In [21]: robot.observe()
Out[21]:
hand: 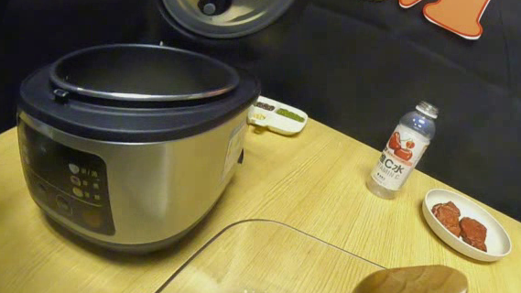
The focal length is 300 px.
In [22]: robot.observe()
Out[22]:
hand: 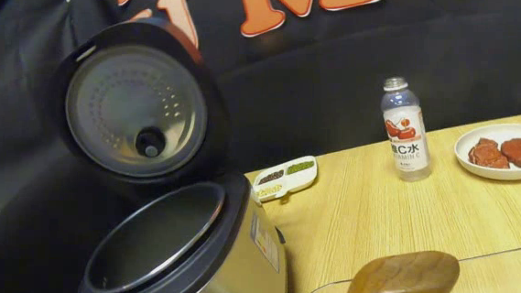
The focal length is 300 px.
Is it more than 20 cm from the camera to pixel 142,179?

Yes.

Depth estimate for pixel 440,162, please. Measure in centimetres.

From the look of it, pixel 440,162 is 47.0 cm from the camera.

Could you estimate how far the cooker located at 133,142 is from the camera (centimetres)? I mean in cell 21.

Looking through the camera, the cooker located at 133,142 is about 18.5 cm away.

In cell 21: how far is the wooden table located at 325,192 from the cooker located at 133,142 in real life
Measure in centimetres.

A string stretched from the cooker located at 133,142 to the wooden table located at 325,192 would measure 33.8 cm.

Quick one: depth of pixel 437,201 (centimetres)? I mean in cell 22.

The distance between the lens and pixel 437,201 is 36.7 cm.

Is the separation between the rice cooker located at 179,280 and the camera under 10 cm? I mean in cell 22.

No.

